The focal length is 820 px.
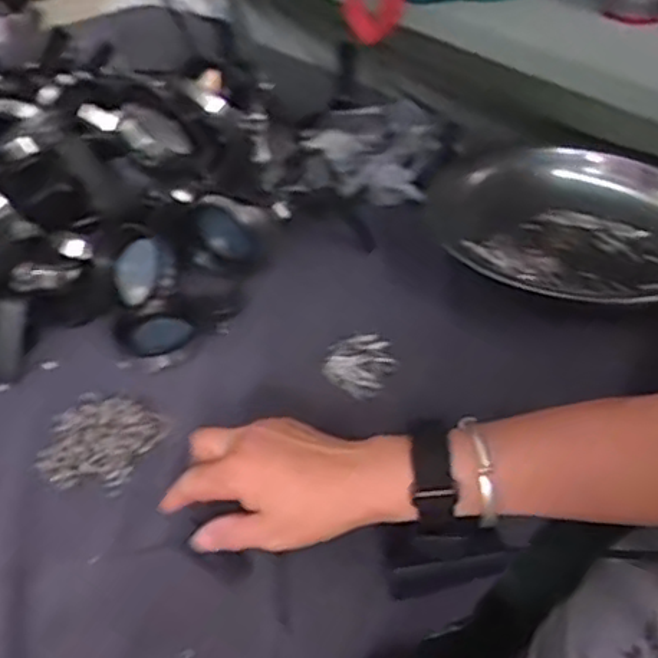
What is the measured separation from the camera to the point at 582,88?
647mm

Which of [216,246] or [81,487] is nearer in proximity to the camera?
[81,487]

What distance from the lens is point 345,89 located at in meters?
1.086

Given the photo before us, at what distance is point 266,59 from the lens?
1188 millimetres

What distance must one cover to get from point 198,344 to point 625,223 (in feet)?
1.376

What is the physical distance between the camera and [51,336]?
0.661m

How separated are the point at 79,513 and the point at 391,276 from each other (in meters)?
0.339

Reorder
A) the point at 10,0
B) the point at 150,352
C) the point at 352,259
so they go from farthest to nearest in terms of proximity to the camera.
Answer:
the point at 10,0
the point at 352,259
the point at 150,352

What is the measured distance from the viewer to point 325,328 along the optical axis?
67.4cm

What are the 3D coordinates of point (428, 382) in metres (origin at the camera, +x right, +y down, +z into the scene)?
(0.080, 0.043, 0.660)

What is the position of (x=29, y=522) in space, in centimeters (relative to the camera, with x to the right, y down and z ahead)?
(-19.2, 12.4, 52.8)

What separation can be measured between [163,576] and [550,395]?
1.227 ft

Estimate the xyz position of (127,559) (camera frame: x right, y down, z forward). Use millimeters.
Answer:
(-124, 142, 506)

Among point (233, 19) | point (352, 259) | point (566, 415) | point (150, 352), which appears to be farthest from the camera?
point (233, 19)

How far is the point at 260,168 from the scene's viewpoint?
2.534 feet

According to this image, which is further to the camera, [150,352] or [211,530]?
[150,352]

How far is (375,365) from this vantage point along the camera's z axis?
64.5cm

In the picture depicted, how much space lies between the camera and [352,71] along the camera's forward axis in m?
1.034

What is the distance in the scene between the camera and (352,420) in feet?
2.054

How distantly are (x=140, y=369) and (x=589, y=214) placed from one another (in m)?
0.449

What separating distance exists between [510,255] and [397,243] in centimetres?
10.4

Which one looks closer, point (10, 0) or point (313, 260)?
point (313, 260)

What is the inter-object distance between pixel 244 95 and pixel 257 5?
0.282m
